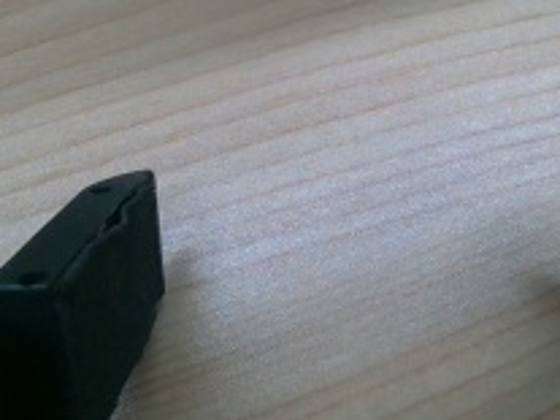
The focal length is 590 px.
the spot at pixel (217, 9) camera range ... 0.136 meters.
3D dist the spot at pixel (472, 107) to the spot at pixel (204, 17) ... 0.064 meters.
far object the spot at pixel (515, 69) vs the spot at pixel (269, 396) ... The spot at pixel (515, 69).
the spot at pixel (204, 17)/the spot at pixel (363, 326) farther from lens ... The spot at pixel (204, 17).
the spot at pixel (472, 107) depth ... 0.121 meters.
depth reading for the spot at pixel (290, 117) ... 0.122 meters.
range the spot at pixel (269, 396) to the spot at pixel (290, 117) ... 0.055 meters.
